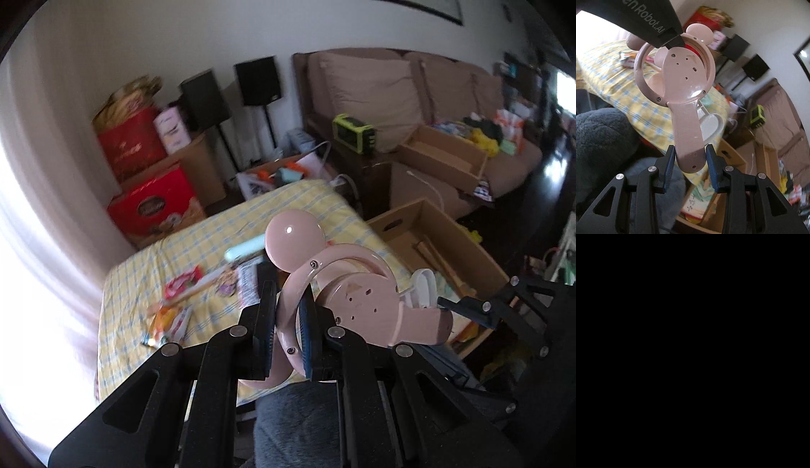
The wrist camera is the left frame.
Query: How far off is the worktop at (151, 274) from the spot at (332, 287), in m? Just the number.
Result: 0.438
Query: how far behind the worktop at (151, 274), depth-wise, is the spot at (448, 196), in m? Just the number.
Result: 0.239
Query: The spot at (152, 77) — depth, in m? Just the number.
Result: 0.720
Query: Measure how far the spot at (273, 201) and the spot at (448, 196) are from each other. [m] Just the number.
Result: 0.645
Query: What's farther from the viewpoint: the spot at (291, 198) or the spot at (121, 168)?
Result: spot at (121, 168)
Query: Which object has the greater depth, the spot at (360, 263) or the spot at (273, 201)?
Result: spot at (273, 201)
